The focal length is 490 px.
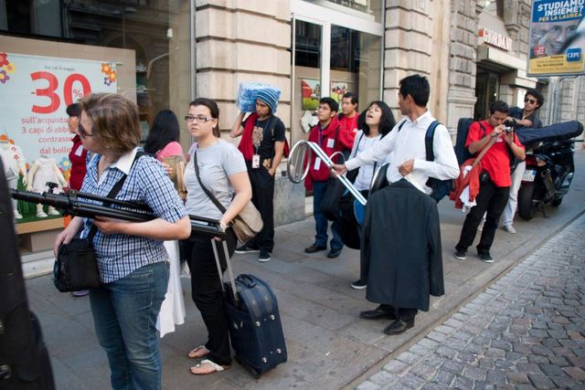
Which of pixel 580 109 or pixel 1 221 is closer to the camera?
pixel 1 221

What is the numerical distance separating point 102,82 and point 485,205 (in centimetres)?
485

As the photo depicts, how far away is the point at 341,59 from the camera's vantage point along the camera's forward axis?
31.9 ft

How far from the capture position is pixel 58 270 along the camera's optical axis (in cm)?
208

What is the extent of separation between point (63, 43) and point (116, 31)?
0.76 metres

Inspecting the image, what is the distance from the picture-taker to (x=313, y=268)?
551 cm

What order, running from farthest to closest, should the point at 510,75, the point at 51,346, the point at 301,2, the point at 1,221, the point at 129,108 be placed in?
the point at 510,75, the point at 301,2, the point at 51,346, the point at 129,108, the point at 1,221

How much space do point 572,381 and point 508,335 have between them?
72cm

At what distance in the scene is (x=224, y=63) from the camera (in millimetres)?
6727

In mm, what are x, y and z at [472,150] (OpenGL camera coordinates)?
(2167, 540, -5883)

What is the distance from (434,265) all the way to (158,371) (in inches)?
87.8

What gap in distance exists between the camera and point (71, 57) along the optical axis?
561cm

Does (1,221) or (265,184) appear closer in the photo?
(1,221)

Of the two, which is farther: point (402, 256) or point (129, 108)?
point (402, 256)

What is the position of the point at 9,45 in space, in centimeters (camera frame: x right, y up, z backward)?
(-300, 159, -516)

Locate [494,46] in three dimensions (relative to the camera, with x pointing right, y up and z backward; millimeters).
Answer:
(6416, 4743, -15523)

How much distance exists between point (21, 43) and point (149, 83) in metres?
1.64

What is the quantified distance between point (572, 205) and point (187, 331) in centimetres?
909

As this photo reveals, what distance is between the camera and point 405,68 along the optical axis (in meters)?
11.0

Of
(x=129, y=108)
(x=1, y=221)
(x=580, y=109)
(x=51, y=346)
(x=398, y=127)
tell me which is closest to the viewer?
(x=1, y=221)

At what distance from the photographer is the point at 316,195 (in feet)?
20.0

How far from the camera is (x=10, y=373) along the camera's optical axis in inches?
46.1

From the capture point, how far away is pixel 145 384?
7.70 ft
